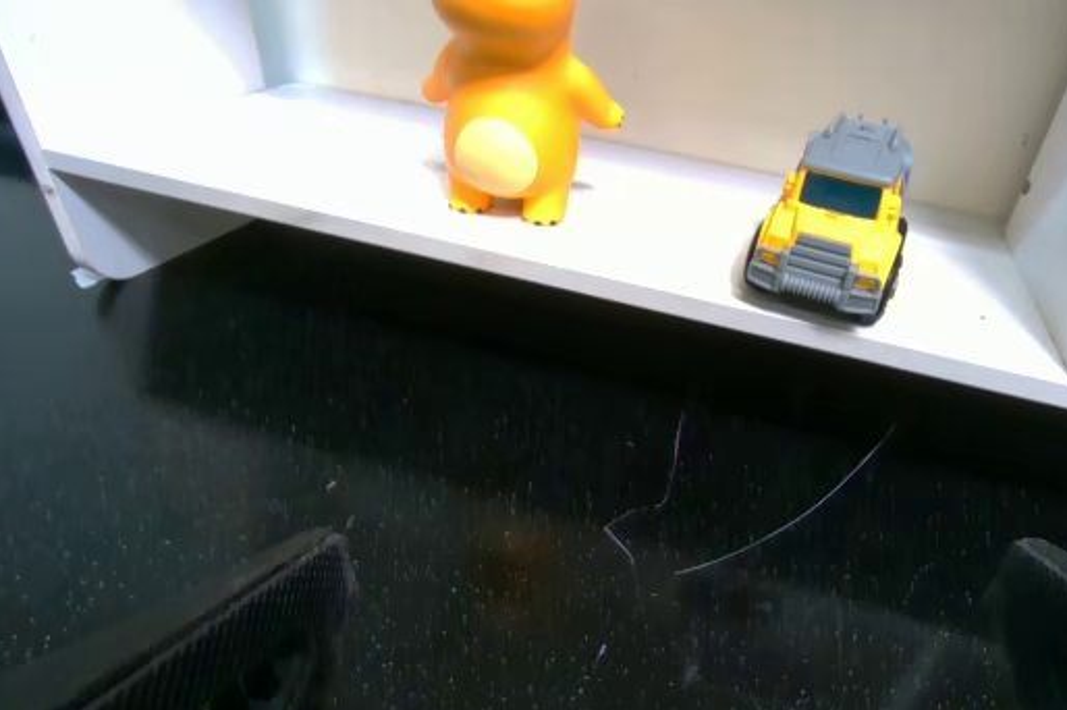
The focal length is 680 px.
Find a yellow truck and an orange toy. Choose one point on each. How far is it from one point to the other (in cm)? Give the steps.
Yellow truck: at (829, 239), depth ≈ 27.3 cm
Orange toy: at (511, 79), depth ≈ 30.3 cm
Offset across the image ≈ 15.6 cm
Depth offset = 30.3 - 27.3 = 3.0 cm
Total distance = √(offset across the image² + depth offset²) = √(15.6² + 3.0²) = 15.9 cm
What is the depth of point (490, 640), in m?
0.25
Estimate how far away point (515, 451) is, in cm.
33.7
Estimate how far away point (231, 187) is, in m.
0.34
